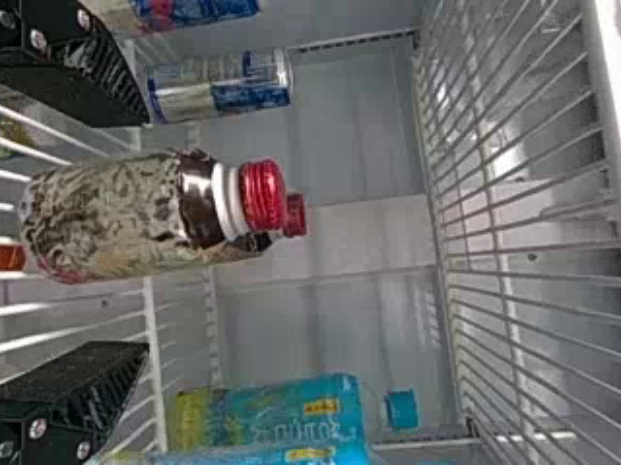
[INFO] the bottle located at <125, 217> tip-to-tip length: 13.2 cm
[INFO] the bottle located at <125, 217> real width: 5.9 cm
[INFO] the bottle located at <125, 217> distance from lens: 20.1 cm
